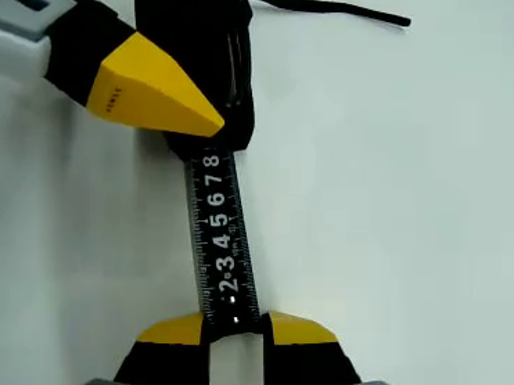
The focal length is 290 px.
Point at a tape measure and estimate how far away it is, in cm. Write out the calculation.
Pixel: (222, 255)
Opposite edges: (192, 248), (247, 241)
Apparent size = √((247 - 192)² + (248 - 241)²) = 55 px
Real size ≈ 2.3 cm
Depth = focal length · real size / apparent size = 290 · 2.3 / 55 = 12.1 cm
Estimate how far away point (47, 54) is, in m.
0.074
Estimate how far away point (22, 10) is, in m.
0.064
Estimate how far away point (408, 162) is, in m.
0.149
